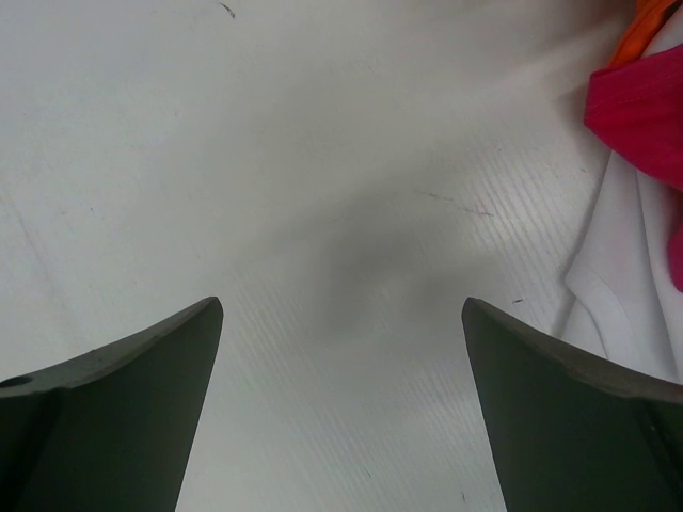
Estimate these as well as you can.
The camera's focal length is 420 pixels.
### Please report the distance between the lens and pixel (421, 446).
239 millimetres

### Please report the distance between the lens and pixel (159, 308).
274 millimetres

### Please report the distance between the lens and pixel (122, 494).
84 millimetres

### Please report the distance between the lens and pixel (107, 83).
273 millimetres

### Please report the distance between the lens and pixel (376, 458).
246 millimetres

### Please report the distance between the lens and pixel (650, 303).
198 millimetres

